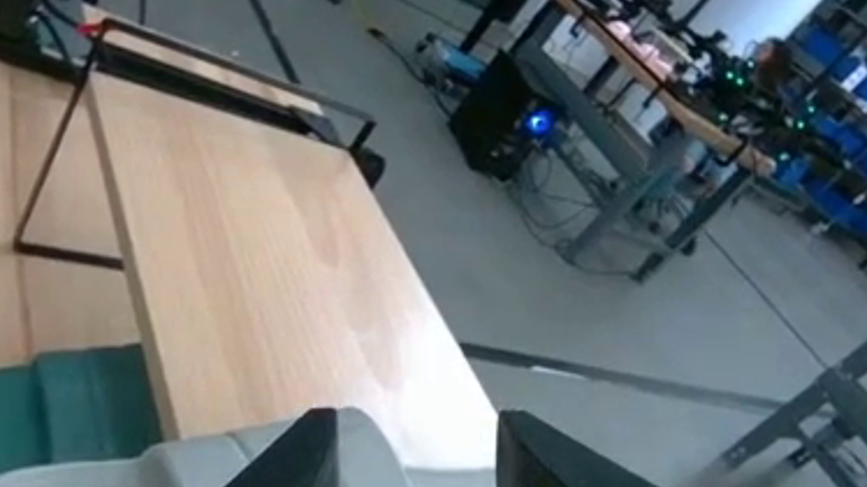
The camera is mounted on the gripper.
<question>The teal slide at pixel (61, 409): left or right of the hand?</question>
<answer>Left.</answer>
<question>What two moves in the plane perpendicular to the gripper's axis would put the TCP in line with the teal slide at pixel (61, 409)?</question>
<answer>0.168 meters left, then 0.130 meters down.</answer>
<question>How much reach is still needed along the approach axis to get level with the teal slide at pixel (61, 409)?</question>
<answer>0.252 meters.</answer>
